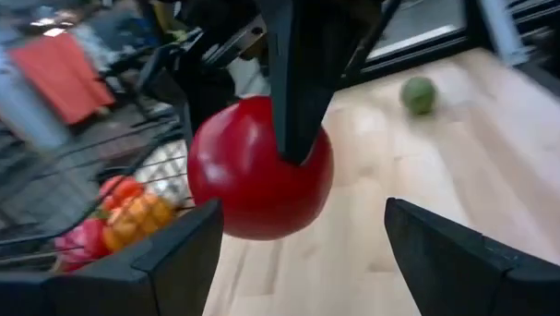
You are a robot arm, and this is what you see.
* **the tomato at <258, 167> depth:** 12 centimeters.
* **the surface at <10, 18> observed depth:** 434 centimeters.
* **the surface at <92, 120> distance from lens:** 507 centimeters.
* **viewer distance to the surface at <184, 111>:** 18 centimeters.
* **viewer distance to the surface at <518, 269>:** 6 centimeters.
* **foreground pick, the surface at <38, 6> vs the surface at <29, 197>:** The surface at <29, 197>.
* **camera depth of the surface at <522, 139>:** 31 centimeters.
